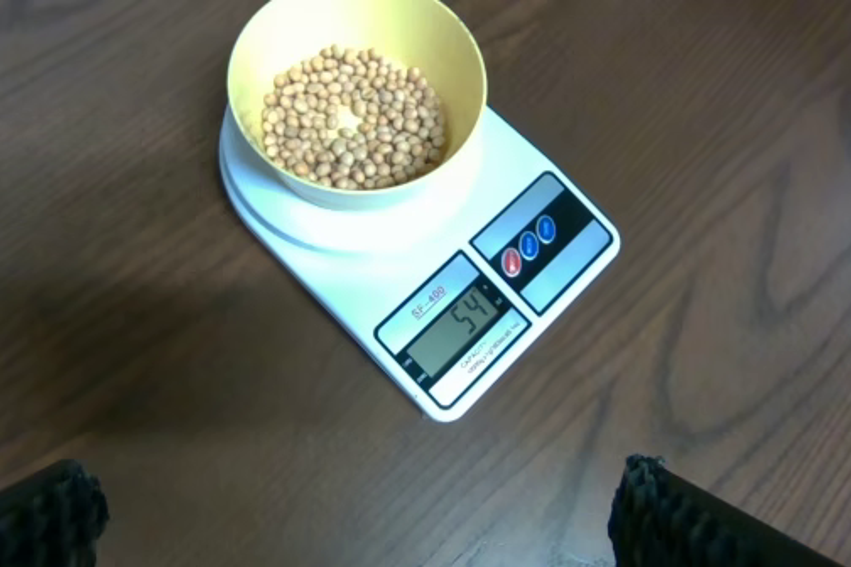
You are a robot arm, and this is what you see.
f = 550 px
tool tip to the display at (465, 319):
0.202 metres.
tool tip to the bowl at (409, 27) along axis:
0.245 metres.
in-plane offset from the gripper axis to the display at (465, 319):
Right: 0.055 metres, down: 0.062 metres.
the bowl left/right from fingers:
Right: 0.025 metres.
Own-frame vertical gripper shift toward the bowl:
Up.
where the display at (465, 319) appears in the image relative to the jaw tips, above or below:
Above.
